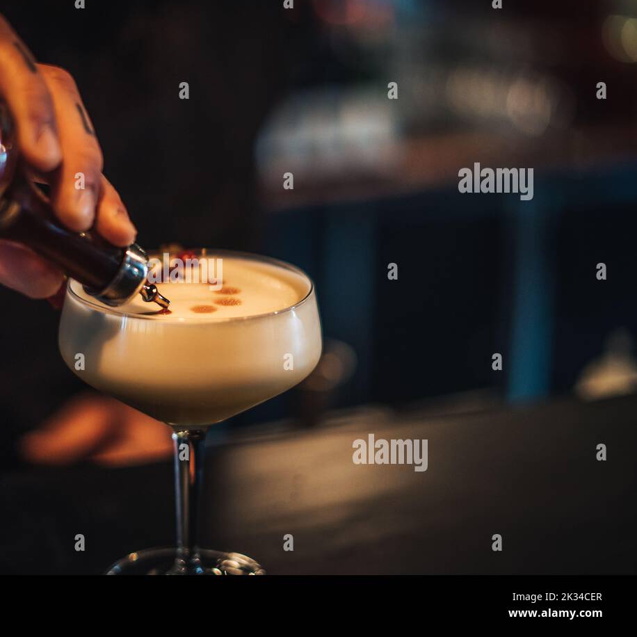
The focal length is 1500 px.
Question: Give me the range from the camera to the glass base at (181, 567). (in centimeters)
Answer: It's 55.6 centimeters away.

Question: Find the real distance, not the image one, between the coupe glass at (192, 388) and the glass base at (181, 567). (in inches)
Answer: Close to 2.9 inches.

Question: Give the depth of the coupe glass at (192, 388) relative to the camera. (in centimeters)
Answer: Roughly 52.6 centimeters.

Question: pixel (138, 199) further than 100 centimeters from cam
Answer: no

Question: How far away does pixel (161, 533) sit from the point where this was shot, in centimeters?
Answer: Roughly 59.0 centimeters.

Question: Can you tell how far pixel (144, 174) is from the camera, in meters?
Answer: It's roughly 0.833 meters from the lens.

